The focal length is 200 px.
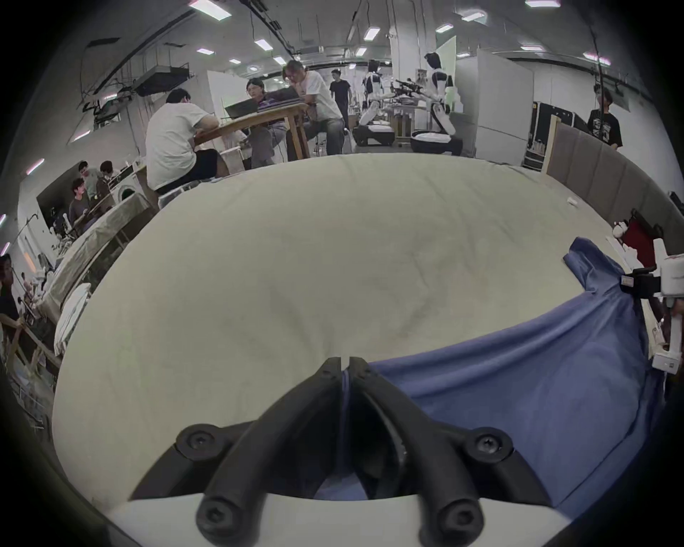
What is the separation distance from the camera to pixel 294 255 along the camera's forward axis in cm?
28.6

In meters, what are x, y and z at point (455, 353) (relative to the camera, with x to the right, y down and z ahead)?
(0.094, 0.066, 0.144)

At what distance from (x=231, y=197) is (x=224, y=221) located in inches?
6.56

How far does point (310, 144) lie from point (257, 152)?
0.558 m

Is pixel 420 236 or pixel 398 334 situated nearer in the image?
pixel 398 334

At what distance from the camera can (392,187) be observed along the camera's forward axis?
0.434 meters

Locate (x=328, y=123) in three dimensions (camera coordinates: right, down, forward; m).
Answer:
(-0.126, -1.397, 1.541)

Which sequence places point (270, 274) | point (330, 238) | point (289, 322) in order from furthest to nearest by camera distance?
point (330, 238) → point (270, 274) → point (289, 322)

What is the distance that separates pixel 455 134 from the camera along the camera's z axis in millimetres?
2055

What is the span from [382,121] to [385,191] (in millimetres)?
3425

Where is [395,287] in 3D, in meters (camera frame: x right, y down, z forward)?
(0.061, 0.016, 0.229)

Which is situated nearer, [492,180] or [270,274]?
[270,274]

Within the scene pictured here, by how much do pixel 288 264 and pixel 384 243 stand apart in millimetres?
141

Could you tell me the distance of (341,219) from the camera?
34.7cm

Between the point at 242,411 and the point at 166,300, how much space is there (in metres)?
0.235

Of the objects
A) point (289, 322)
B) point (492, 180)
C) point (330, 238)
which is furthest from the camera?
point (492, 180)

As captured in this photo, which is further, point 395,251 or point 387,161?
point 387,161

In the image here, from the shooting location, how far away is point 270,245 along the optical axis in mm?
313

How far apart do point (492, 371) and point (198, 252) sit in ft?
1.540

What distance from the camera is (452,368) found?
141 mm

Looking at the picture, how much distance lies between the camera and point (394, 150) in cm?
264.9

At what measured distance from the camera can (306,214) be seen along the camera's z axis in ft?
1.226

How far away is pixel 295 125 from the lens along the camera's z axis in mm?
1216
